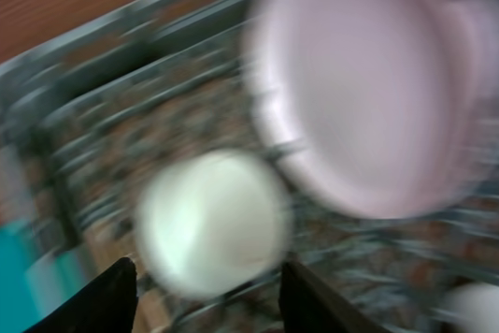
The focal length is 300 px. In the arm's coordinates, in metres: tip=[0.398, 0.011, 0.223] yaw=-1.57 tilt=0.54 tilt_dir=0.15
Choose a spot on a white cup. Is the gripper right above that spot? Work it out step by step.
White cup: at (213, 217)
Where the gripper would land: (222, 231)
Gap right in the picture ≈ -0.007 m
Gap up in the picture ≈ 0.010 m
Picture right, in the arm's axes = (cos(yaw), sin(yaw)) = (cos(-1.57), sin(-1.57)) = (0.001, -1.000)
Picture up, in the arm's axes = (-sin(yaw), cos(yaw)) = (1.000, 0.001)
Move = gap right * picture right + gap up * picture up = -0.007 * (0.001, -1.000) + 0.010 * (1.000, 0.001) = (0.010, 0.007) m
New position = tip + move = (0.398, 0.011) + (0.010, 0.007) = (0.408, 0.018) m
Distance to move = sqrt(0.010^2 + 0.007^2) = 0.012 m
Lined up (within 0.02 m)? 0.012 < 0.02, so yes
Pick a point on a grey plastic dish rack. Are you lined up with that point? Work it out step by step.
Grey plastic dish rack: at (45, 105)
Where the gripper would land: (222, 231)
Gap right in the picture ≈ -0.182 m
Gap up in the picture ≈ 0.114 m
Picture right, in the arm's axes = (cos(yaw), sin(yaw)) = (cos(-1.57), sin(-1.57)) = (0.001, -1.000)
Picture up, in the arm's axes = (-sin(yaw), cos(yaw)) = (1.000, 0.001)
Move = gap right * picture right + gap up * picture up = -0.182 * (0.001, -1.000) + 0.114 * (1.000, 0.001) = (0.114, 0.182) m
New position = tip + move = (0.398, 0.011) + (0.114, 0.182) = (0.512, 0.193) m
Distance to move = sqrt(0.114^2 + 0.182^2) = 0.215 m
Lined up (within 0.02 m)? 0.215 >= 0.02, so no
